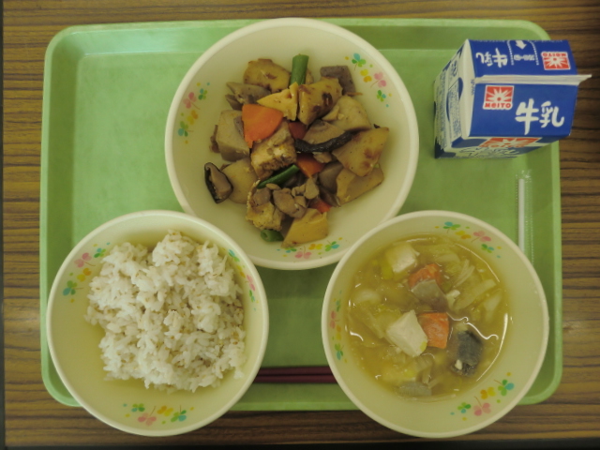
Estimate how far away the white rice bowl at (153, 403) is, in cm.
30.1
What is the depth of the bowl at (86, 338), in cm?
30.1
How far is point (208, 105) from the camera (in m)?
0.287
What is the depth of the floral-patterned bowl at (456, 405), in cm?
29.8
